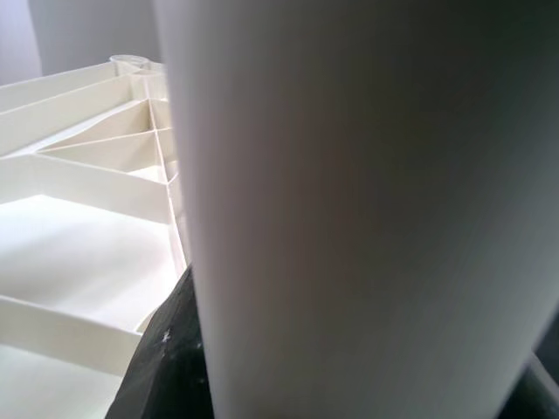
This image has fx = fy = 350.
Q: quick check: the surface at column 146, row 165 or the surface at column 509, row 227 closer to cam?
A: The surface at column 509, row 227.
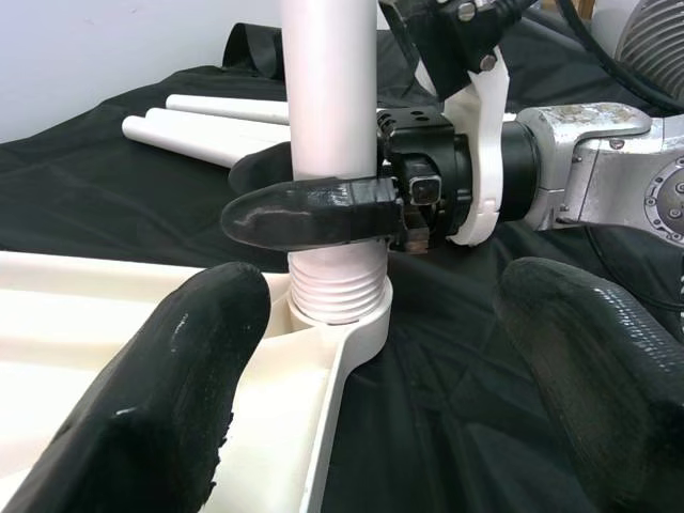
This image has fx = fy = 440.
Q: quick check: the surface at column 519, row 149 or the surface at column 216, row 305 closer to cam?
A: The surface at column 216, row 305.
